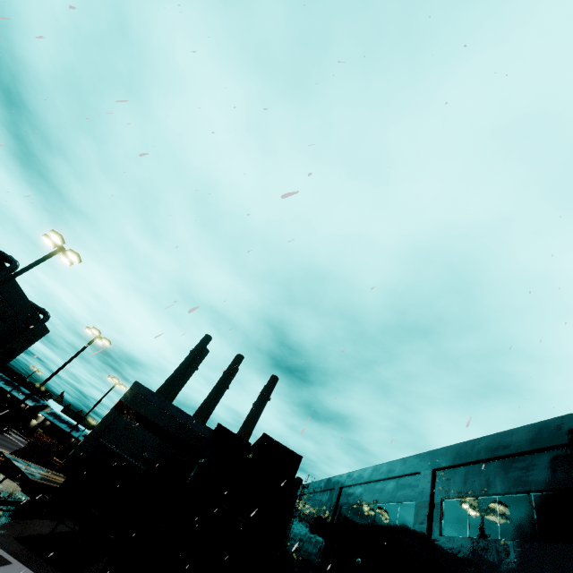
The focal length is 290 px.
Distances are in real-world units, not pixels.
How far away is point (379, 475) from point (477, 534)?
8.21 metres

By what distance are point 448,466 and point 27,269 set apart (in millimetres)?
23733

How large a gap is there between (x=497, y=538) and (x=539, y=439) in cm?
391

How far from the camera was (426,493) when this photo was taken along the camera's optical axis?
14.2 metres

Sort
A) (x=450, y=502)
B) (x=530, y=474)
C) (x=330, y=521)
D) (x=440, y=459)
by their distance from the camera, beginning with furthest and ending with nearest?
1. (x=330, y=521)
2. (x=440, y=459)
3. (x=450, y=502)
4. (x=530, y=474)

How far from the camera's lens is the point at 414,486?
15539 millimetres

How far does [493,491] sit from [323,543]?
15.0m

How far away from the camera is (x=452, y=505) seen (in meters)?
12.9

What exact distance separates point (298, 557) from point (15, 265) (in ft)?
160

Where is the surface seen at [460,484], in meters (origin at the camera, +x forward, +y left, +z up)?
(12.94, -7.86, -8.96)

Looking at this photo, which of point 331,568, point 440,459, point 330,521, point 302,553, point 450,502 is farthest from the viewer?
point 302,553

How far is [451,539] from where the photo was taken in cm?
1191

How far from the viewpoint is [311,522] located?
24.8 m

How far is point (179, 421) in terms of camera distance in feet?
106

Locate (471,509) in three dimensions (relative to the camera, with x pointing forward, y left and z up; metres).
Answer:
(11.95, -7.71, -9.32)

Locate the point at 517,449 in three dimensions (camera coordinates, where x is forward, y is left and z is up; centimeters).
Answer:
(1116, -898, -637)

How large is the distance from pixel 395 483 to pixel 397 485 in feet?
0.85

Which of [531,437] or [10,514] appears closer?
[531,437]

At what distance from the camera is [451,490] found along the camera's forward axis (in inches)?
521

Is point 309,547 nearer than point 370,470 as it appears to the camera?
No

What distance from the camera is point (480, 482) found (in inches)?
477

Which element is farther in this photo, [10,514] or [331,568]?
[331,568]

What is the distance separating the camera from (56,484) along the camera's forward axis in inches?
629
